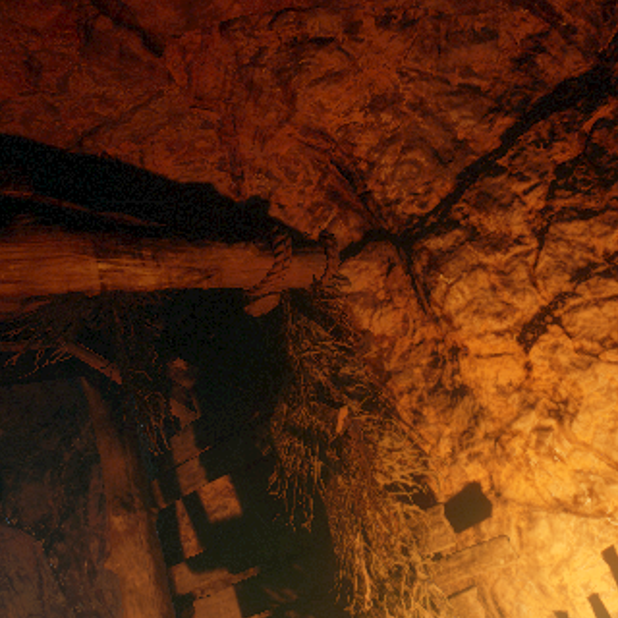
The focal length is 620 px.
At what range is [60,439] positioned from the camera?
7710mm

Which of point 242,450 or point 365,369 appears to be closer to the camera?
point 365,369

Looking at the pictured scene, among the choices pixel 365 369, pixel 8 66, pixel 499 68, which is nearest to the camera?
pixel 8 66

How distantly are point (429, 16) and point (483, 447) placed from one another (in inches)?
106

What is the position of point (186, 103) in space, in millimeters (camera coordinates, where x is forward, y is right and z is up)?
(3470, -672, 1162)

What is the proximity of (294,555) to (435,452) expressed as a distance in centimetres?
171

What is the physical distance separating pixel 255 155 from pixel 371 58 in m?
1.02

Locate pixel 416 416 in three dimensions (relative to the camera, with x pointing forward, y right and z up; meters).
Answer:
(4.33, 0.75, -0.71)

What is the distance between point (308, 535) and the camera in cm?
483

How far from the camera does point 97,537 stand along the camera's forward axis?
23.8 ft

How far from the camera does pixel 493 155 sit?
3.69 meters

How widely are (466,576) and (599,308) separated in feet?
5.99

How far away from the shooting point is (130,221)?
14.0ft

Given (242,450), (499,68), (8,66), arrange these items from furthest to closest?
(242,450) → (499,68) → (8,66)

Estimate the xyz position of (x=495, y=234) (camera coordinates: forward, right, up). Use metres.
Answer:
(3.76, 1.18, 0.47)

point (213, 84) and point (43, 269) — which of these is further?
point (213, 84)

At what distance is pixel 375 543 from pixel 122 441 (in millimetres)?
2923

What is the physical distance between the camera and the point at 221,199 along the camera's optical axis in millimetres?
4051

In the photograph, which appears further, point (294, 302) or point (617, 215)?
point (294, 302)

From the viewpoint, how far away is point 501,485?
4.02 meters

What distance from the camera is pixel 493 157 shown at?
369 centimetres

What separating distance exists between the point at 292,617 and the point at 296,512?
73cm

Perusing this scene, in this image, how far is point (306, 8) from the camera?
303cm
